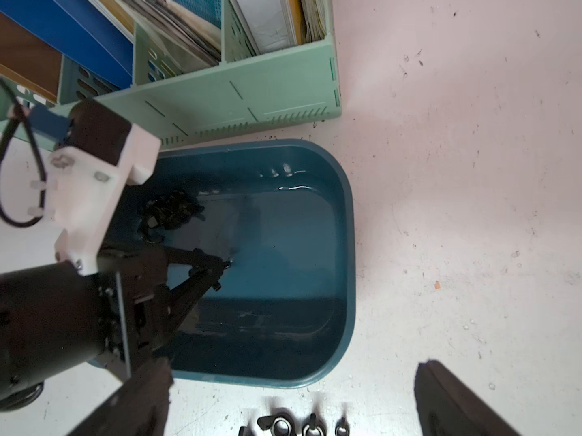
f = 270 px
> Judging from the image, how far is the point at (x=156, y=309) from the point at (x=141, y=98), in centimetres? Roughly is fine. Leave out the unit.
17
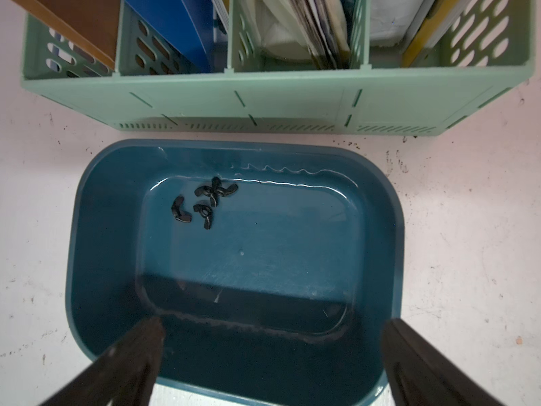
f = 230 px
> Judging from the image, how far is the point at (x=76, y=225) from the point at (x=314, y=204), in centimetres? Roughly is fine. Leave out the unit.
20
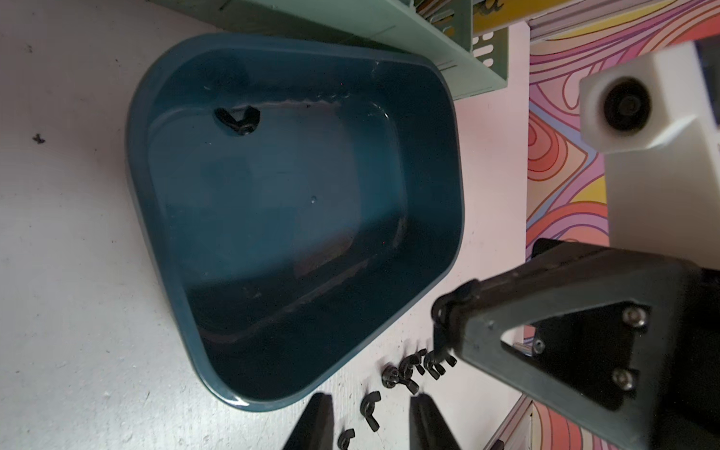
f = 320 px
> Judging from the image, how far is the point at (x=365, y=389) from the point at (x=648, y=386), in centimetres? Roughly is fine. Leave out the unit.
23
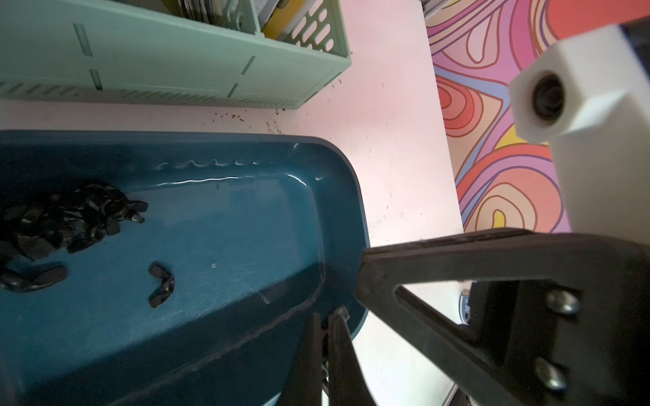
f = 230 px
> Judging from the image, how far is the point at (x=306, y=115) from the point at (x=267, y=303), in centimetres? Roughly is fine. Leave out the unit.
19
